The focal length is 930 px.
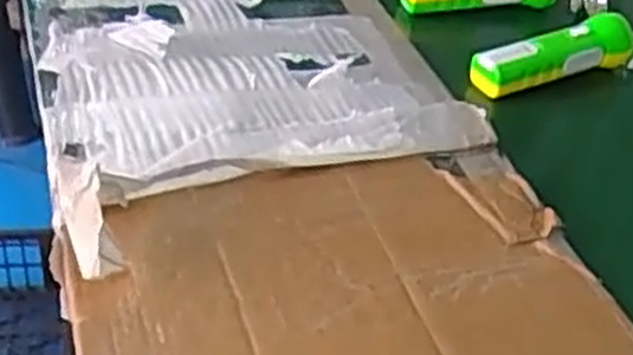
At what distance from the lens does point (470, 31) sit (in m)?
0.874

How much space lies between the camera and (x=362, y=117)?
0.698m

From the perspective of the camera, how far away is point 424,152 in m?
0.691

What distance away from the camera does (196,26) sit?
2.515 ft

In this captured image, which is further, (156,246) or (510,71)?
(510,71)

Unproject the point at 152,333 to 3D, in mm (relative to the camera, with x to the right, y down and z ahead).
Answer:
(-93, 89, 535)

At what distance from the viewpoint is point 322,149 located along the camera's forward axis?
663 mm

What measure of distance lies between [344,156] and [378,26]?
7.49 inches

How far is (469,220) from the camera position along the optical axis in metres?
0.633

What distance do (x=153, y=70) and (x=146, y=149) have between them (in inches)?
3.72

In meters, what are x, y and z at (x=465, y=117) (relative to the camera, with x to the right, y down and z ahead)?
(0.115, -0.046, 0.715)

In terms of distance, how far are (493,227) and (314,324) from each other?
154mm

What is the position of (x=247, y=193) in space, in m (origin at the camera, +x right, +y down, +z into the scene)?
(-0.046, 0.011, 0.641)

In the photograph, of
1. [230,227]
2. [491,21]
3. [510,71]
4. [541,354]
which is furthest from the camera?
[491,21]

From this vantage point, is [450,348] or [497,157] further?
[497,157]

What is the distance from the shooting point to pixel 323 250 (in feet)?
1.992

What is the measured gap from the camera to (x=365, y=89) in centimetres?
73.7

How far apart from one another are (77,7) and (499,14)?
368 mm

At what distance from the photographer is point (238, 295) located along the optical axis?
1.857 ft

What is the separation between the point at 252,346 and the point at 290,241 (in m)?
0.092

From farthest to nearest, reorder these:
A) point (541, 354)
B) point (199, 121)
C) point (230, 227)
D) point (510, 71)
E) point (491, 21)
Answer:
point (491, 21) → point (510, 71) → point (199, 121) → point (230, 227) → point (541, 354)

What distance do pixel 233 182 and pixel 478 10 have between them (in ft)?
1.098

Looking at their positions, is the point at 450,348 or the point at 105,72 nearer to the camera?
the point at 450,348
